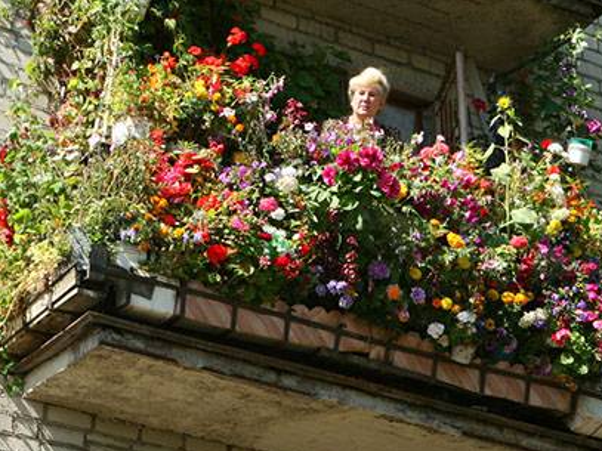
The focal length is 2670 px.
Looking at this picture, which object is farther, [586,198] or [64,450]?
[586,198]

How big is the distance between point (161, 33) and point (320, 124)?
1013 mm

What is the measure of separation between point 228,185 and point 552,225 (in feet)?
5.24

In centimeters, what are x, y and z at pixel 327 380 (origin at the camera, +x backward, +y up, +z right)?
(-1080, -63, 11)

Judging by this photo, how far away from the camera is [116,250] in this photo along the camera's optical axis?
10.4 m

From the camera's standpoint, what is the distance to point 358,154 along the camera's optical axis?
10.8m

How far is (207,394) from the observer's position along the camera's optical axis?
35.3 feet

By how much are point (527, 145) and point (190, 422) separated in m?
2.87

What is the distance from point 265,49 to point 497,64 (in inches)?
69.7

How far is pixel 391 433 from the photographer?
36.9 feet

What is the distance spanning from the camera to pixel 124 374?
1056 centimetres

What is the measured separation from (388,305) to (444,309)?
284 mm

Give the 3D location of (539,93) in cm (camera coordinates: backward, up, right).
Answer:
(-1376, 68, 123)

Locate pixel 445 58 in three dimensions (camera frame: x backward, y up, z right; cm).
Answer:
(-1387, 87, 75)

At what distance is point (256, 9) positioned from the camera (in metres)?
12.8

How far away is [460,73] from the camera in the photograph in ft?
42.8

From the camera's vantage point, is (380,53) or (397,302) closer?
(397,302)

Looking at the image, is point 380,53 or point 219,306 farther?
point 380,53

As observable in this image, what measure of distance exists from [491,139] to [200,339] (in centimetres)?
314

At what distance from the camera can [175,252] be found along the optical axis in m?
10.4

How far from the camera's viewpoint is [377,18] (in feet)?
44.0
